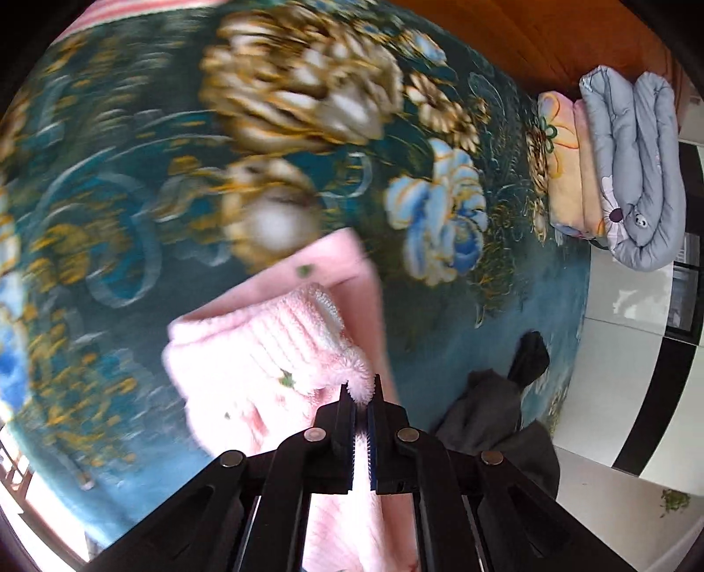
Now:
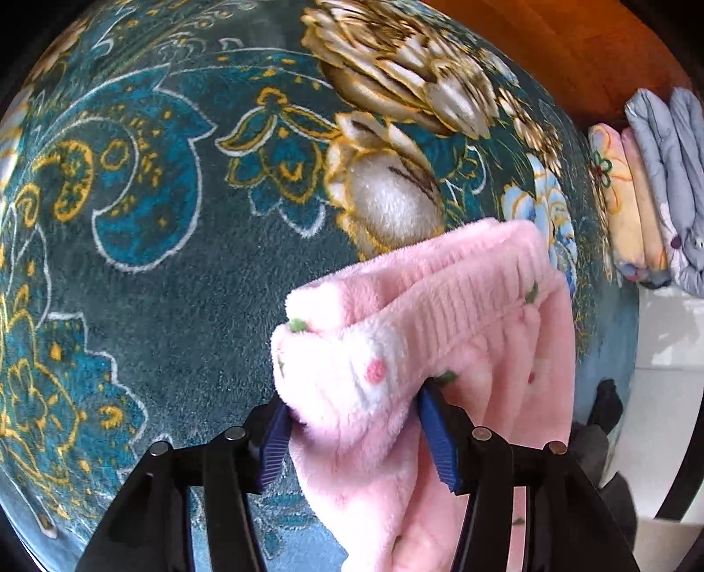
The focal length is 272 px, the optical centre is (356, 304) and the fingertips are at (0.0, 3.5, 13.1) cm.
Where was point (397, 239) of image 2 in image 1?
[276, 254]
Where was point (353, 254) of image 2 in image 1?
[244, 272]
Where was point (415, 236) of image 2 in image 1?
[291, 247]
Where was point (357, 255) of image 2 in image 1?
[246, 272]
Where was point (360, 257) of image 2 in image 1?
[248, 273]
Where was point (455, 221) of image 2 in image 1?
[330, 225]
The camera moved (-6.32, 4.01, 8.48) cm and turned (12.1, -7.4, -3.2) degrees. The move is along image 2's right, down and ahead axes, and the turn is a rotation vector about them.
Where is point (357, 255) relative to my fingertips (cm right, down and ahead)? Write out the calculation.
Same point in image 1: (246, 272)
Lens distortion: too large to triangulate
Depth by eye: about 14.2 cm
Right of the camera = (x - centre x) * depth / focal length = (357 - 356) * 14.2 / 272 = 0.1 cm
Down from the camera = (y - centre y) * depth / focal length = (255 - 304) * 14.2 / 272 = -2.6 cm
From the fingertips = (right, down, depth) - fingertips = (0.1, -2.6, 14.2) - (0.0, 3.5, 13.1) = (0.1, -6.1, 1.1) cm
Would closing now pinch that exact spot? no
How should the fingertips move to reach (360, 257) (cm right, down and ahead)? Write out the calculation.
Same point in image 1: (248, 273)
Lens distortion: too large to triangulate
Depth by eye: about 14.3 cm
Right of the camera = (x - centre x) * depth / focal length = (360 - 356) * 14.3 / 272 = 0.2 cm
Down from the camera = (y - centre y) * depth / focal length = (257 - 304) * 14.3 / 272 = -2.5 cm
From the fingertips = (right, down, depth) - fingertips = (0.2, -2.5, 14.3) - (0.0, 3.5, 13.1) = (0.2, -6.0, 1.2) cm
Would closing now pinch that exact spot? no
